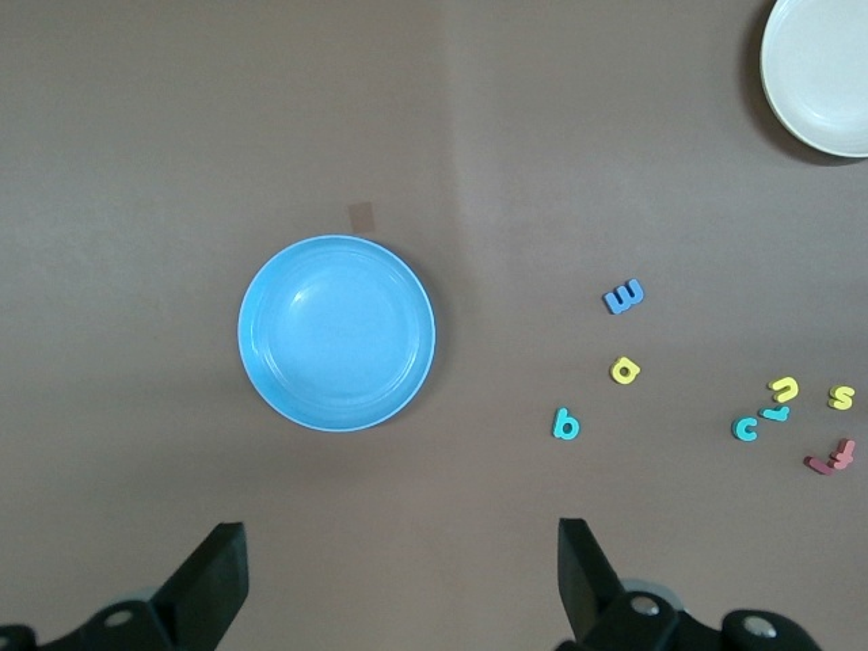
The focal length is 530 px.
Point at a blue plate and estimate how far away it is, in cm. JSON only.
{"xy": [335, 319], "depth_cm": 54.4}
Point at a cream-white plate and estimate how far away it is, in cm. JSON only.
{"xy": [815, 40], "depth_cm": 51.0}
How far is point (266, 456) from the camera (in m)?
0.564
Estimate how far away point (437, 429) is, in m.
0.558
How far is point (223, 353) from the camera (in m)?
0.555
